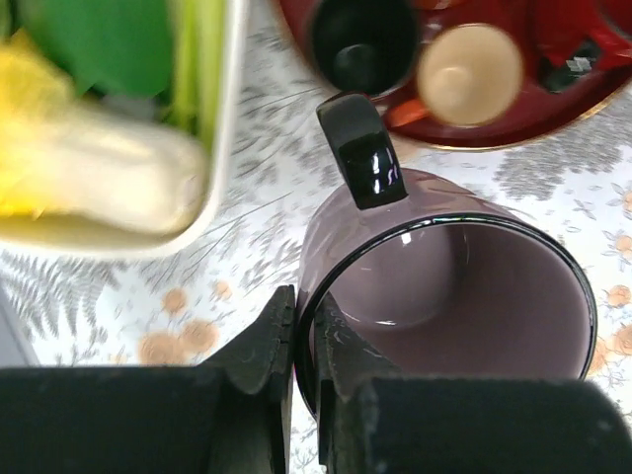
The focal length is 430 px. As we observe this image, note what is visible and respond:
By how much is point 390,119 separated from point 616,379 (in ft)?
0.960

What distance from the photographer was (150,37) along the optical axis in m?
0.272

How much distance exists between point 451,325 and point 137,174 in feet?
0.659

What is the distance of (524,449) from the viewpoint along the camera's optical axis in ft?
0.100

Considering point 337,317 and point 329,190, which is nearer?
point 337,317

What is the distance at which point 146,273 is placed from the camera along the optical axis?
0.373 meters

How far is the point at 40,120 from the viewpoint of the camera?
0.882 feet

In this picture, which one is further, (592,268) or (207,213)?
(592,268)

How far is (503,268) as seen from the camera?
0.164 m

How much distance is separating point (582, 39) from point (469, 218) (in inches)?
8.48

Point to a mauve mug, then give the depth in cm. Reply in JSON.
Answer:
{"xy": [452, 286], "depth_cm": 18.6}

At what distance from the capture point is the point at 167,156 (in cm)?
26.8

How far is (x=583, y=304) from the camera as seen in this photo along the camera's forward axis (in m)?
0.126

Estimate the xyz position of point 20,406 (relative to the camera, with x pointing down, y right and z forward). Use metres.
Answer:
(0.013, -0.023, 0.032)

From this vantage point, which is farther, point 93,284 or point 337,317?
point 93,284

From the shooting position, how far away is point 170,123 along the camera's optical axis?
0.323 m

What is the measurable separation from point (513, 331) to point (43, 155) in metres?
0.285

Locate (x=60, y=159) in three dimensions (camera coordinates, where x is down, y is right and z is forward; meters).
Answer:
(-0.049, -0.163, 0.266)
